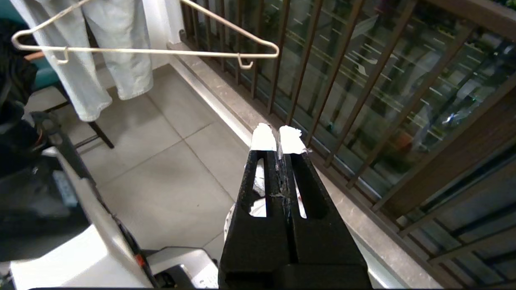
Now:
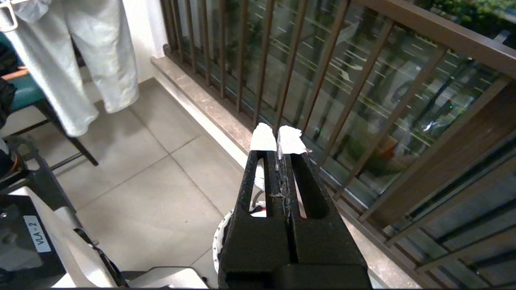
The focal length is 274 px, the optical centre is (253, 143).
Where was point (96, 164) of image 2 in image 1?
[112, 147]
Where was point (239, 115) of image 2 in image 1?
[253, 102]
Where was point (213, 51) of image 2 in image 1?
[228, 37]
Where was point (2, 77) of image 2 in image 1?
[25, 57]
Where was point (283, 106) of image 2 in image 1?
[297, 96]
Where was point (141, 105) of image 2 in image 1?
[156, 91]
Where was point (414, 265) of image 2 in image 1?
[428, 257]
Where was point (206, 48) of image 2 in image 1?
[222, 35]
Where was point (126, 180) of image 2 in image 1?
[141, 163]
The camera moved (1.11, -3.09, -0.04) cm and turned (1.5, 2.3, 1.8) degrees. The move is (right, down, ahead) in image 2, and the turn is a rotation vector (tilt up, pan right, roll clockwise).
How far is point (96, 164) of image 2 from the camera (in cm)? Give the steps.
Same point in image 1: (112, 147)
Lens distortion: small
Corrected for the turn = (112, 147) rotated by (-1.5, -2.3, -1.8) degrees = (98, 159)
Parallax in y = 159 - 164 = -5 px, too small to triangulate
Depth ≈ 154.5 cm
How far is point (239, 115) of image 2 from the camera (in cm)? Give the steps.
Same point in image 1: (253, 102)
Lens distortion: small
Corrected for the turn = (253, 102) rotated by (-1.5, -2.3, -1.8) degrees = (241, 109)
Parallax in y = 109 - 115 = -6 px, too small to triangulate
Depth ≈ 141.2 cm
